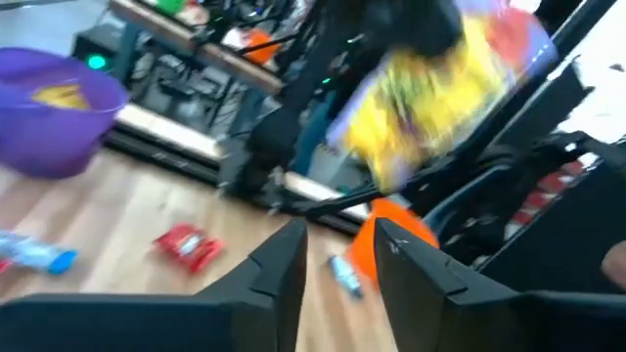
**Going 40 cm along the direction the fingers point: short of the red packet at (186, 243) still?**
No.

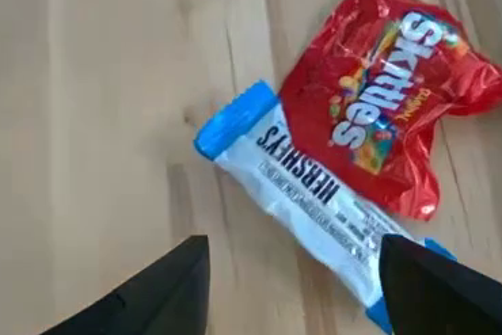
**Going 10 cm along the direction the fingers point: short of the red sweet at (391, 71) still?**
No.

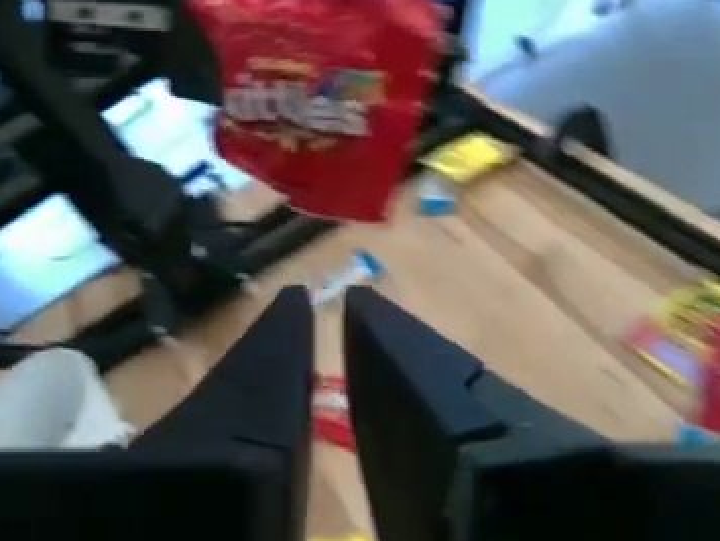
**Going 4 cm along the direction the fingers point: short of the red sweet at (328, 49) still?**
Yes.

